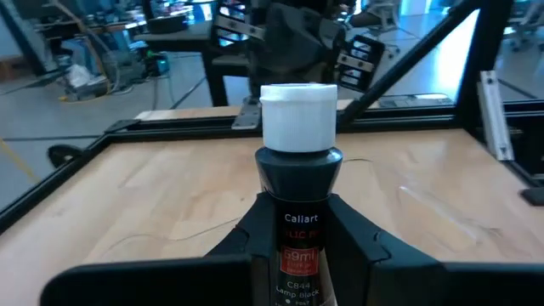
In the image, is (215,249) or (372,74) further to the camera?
(372,74)

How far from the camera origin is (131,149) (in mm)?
563

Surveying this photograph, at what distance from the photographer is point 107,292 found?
0.036 m

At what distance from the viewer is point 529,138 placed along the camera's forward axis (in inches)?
19.16

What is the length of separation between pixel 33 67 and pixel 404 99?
5.749 metres

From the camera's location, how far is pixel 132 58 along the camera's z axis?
4312 mm

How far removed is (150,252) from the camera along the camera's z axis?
12.85 inches

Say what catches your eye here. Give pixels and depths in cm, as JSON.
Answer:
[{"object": "black paint bottle", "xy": [297, 170], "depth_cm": 8.4}]

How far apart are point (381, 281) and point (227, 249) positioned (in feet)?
0.111

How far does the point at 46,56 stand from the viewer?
13.815 ft

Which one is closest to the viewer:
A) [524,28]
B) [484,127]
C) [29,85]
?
[484,127]

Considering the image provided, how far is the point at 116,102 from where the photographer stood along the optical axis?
3.681m

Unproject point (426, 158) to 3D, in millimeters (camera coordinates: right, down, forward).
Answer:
(241, 4, 435)

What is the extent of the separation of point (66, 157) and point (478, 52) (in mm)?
748

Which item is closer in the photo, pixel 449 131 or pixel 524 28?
pixel 449 131

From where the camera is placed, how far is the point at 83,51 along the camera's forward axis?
3952mm

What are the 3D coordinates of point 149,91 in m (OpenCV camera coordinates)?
(-1.806, -0.933, 3.955)

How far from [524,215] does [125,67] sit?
16.273ft
